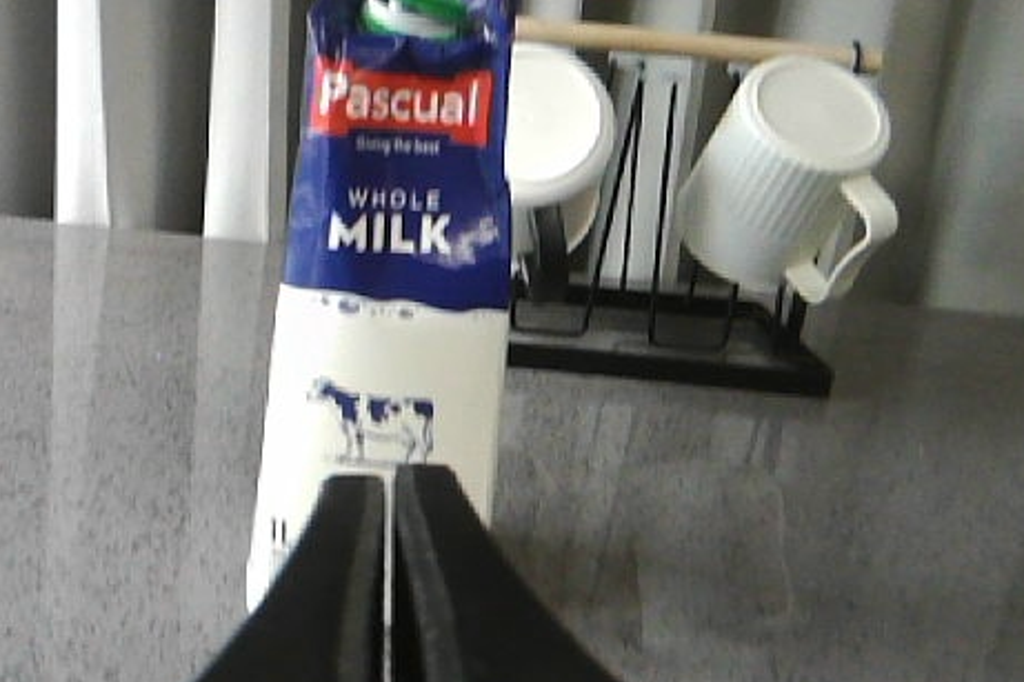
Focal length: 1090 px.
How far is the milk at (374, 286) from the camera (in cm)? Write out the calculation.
True size: about 6.4 cm
Opposite edges: (285, 276), (508, 301)
Apparent size = sqrt((508 - 285)^2 + (301 - 276)^2) = 224 px
Distance from the camera = focal length * true size / apparent size = 1090 * 6.4 / 224 = 31.1 cm
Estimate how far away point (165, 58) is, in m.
0.77
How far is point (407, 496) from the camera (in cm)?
10.5
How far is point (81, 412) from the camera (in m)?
0.48
